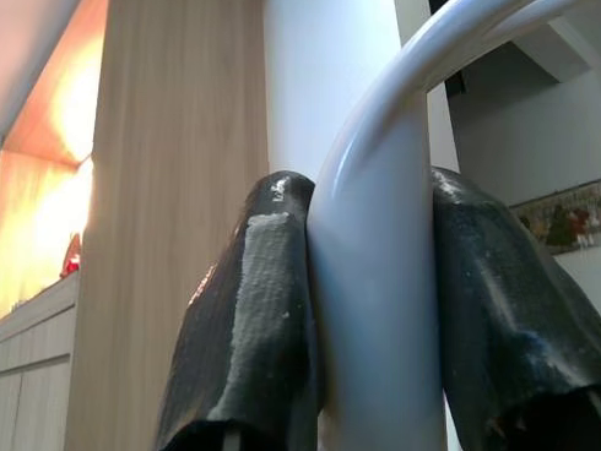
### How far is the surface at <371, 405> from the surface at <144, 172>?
1045 millimeters

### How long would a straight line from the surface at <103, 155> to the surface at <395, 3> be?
687 millimeters

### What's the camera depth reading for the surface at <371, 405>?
75 millimeters

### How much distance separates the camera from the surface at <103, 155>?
1008 millimeters

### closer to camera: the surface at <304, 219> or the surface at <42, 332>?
The surface at <304, 219>

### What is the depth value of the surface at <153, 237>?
1028 millimeters

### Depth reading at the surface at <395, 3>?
1017 millimeters

